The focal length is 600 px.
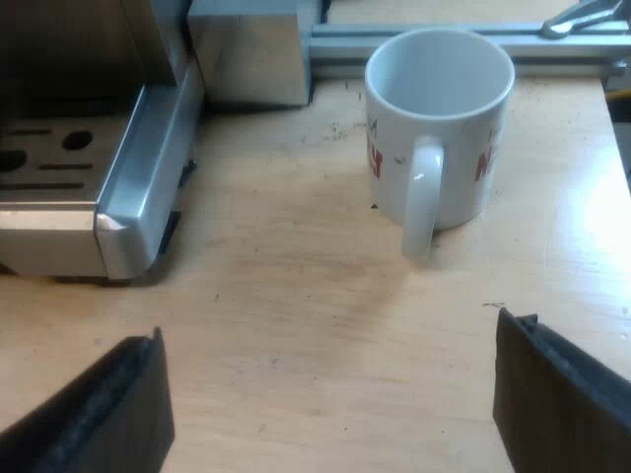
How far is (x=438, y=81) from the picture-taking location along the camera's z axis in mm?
377

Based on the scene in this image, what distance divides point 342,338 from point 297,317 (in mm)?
30

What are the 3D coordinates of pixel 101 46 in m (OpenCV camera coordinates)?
(-0.144, -0.130, 0.393)

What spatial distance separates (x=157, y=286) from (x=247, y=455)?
0.125 m

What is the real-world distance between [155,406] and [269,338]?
0.249 metres

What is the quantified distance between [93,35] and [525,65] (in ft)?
1.018

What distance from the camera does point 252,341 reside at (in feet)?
1.137

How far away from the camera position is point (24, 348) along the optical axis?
0.357 meters

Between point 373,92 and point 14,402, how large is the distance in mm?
261

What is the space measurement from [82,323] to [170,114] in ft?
0.470

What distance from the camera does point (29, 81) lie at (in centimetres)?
41.6

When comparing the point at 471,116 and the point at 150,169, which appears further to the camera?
the point at 150,169

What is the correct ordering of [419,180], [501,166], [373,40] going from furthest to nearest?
1. [373,40]
2. [501,166]
3. [419,180]

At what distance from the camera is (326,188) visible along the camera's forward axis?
415 millimetres

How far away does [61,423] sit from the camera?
7.5 centimetres

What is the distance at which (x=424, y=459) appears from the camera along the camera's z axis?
29.8cm

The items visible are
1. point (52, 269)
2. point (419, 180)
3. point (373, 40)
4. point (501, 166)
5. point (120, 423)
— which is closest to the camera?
point (120, 423)

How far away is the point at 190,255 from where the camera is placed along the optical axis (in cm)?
38.9

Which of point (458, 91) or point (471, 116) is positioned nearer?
point (471, 116)

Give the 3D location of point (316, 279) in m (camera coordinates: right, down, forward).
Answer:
(-0.005, 0.020, 0.369)

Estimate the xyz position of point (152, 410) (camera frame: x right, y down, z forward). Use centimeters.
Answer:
(-2.8, 2.6, 9.8)

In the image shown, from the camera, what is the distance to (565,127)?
0.432 m

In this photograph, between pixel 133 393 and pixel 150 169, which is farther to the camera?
pixel 150 169
